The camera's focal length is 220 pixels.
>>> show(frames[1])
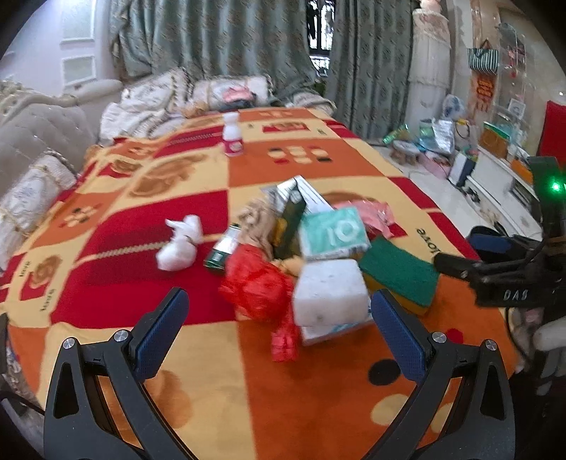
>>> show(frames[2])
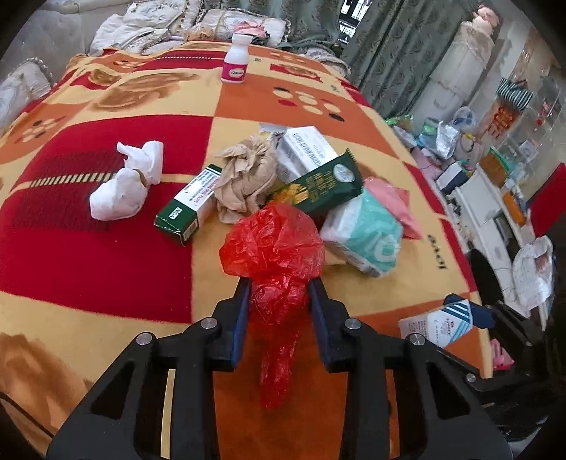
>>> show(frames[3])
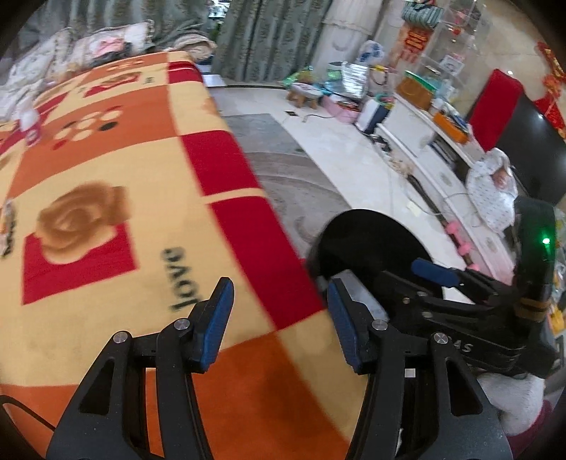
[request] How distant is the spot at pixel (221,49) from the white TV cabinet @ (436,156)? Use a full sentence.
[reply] The distance of the white TV cabinet @ (436,156) from the spot at pixel (221,49) is about 1992 millimeters.
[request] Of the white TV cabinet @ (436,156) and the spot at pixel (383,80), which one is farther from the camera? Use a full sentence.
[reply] From the camera's viewpoint, the farther of the spot at pixel (383,80) and the white TV cabinet @ (436,156) is the spot at pixel (383,80).
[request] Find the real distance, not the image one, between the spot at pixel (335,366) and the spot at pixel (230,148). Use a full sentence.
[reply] The segment joining the spot at pixel (335,366) and the spot at pixel (230,148) has a length of 277 millimeters.
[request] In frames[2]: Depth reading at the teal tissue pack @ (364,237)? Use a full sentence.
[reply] Relative to the camera, the teal tissue pack @ (364,237) sits at a depth of 154 millimeters.
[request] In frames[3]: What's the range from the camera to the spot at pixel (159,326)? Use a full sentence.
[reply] Looking through the camera, the spot at pixel (159,326) is about 138 millimeters away.
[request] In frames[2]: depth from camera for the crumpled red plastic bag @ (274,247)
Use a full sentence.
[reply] The depth of the crumpled red plastic bag @ (274,247) is 110 millimeters.
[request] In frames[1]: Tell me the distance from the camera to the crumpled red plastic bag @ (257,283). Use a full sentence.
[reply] The estimated depth of the crumpled red plastic bag @ (257,283) from the camera is 198 millimeters.
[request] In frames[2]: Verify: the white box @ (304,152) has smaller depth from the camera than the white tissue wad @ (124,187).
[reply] no
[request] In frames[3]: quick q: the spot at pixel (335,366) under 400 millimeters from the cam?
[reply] yes
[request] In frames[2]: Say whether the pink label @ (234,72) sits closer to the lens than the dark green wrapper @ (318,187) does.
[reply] no
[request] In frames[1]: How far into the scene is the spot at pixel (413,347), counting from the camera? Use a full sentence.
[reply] From the lens, the spot at pixel (413,347) is about 63 millimeters away.
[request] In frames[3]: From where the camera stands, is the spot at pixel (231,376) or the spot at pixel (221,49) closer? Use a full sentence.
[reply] Of the spot at pixel (221,49) and the spot at pixel (231,376), the one nearer the lens is the spot at pixel (231,376).
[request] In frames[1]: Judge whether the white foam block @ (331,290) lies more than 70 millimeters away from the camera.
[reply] yes
